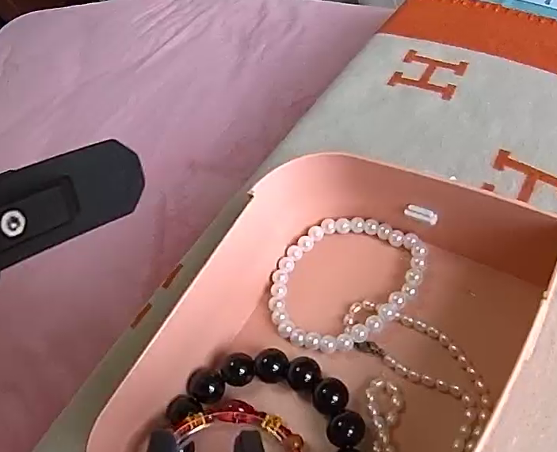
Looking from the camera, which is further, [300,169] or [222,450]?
[300,169]

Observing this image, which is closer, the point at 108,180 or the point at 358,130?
the point at 108,180

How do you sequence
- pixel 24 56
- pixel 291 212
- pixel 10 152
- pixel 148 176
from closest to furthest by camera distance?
pixel 291 212, pixel 148 176, pixel 10 152, pixel 24 56

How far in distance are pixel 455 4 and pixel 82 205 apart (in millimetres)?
362

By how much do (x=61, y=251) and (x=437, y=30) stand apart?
45.5 centimetres

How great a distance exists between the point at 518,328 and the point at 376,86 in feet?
0.615

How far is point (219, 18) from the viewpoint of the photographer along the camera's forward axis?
2.463ft

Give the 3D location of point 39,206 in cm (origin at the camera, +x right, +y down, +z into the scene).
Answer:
(-4.7, -0.5, 8.8)

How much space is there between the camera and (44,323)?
1.511 feet

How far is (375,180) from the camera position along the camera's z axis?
208 mm

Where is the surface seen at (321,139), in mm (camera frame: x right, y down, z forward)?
(27, -53, 293)

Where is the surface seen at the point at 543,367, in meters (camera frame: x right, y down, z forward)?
(0.110, 0.051, 0.171)

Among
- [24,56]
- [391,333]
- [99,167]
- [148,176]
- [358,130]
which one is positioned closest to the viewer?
[99,167]

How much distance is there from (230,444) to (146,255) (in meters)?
0.310

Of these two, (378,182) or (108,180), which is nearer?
(108,180)

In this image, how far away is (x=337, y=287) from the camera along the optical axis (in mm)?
222

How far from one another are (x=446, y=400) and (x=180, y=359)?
11.2 cm

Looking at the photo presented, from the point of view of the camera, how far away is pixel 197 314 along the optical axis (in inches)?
7.88

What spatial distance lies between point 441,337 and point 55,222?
15.6 cm

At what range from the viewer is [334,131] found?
0.294 m

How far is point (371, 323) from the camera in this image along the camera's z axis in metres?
0.197

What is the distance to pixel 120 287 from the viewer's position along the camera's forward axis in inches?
17.88

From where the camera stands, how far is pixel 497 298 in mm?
192
